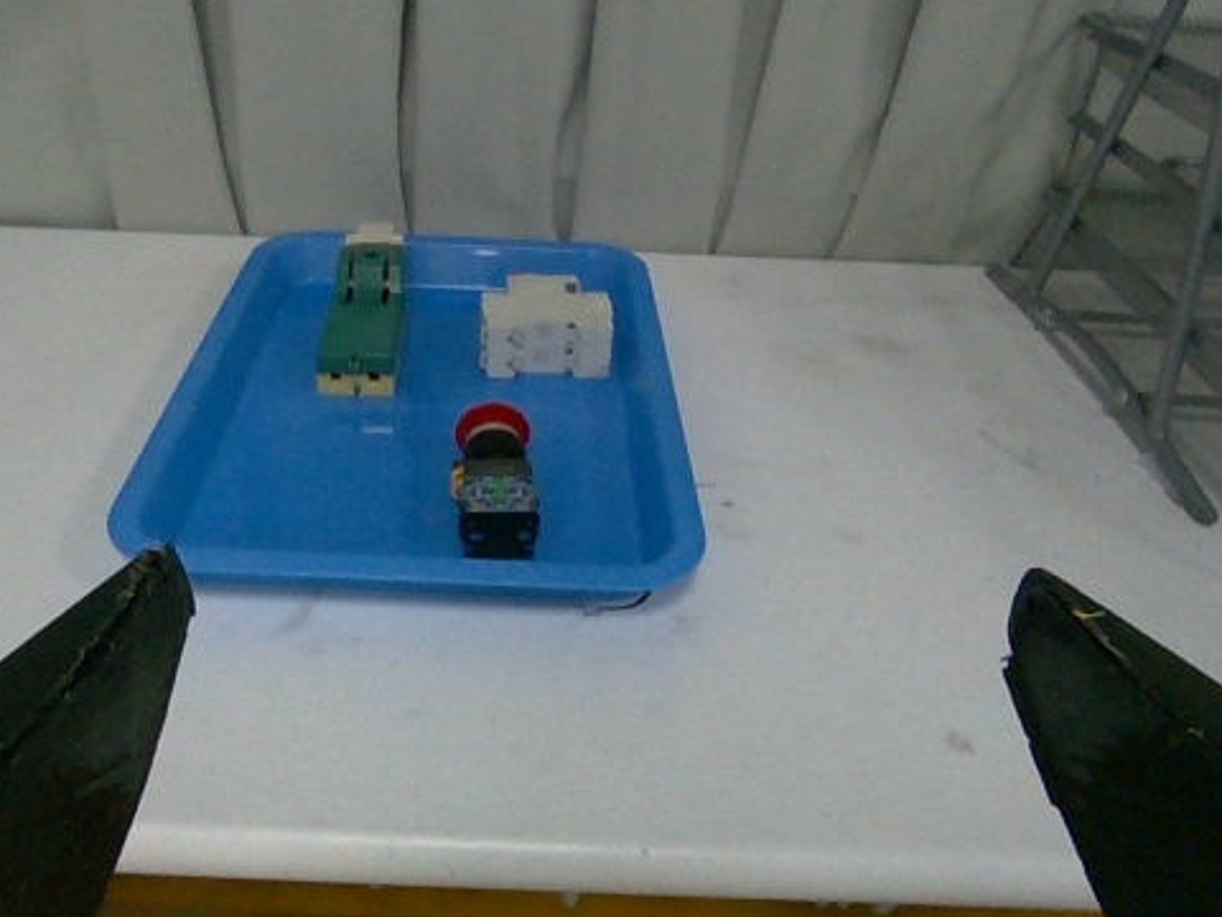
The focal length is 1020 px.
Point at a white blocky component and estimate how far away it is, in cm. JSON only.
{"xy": [543, 327], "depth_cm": 59.2}
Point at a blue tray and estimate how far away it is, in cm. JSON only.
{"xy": [238, 487], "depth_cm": 51.0}
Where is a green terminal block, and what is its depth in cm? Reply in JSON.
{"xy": [365, 312], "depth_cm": 60.4}
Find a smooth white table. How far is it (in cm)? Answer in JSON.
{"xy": [871, 612], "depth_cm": 45.5}
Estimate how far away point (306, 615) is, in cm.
44.0
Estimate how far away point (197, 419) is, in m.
0.519
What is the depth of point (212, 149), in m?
0.693
